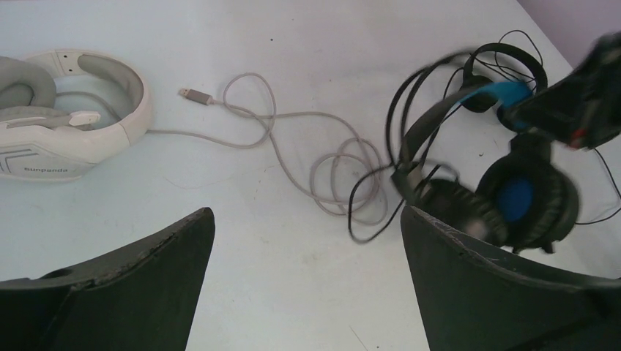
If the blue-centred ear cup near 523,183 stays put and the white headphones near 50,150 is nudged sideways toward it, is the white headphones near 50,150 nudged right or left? right
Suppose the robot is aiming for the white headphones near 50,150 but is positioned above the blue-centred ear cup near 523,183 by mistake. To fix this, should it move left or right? left
